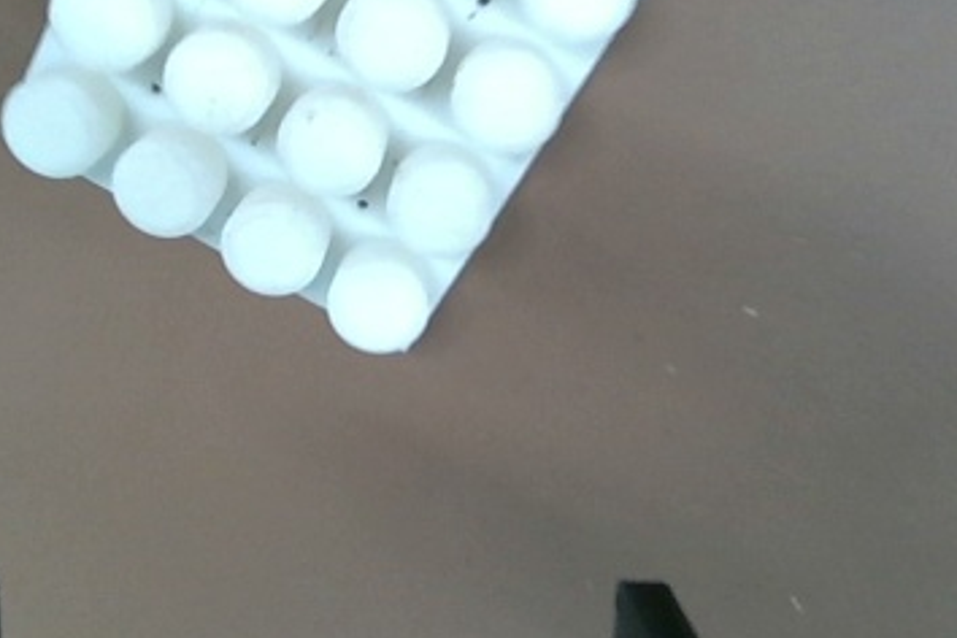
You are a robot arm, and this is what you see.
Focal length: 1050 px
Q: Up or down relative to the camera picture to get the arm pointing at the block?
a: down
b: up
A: b: up
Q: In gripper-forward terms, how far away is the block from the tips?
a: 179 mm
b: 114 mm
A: b: 114 mm
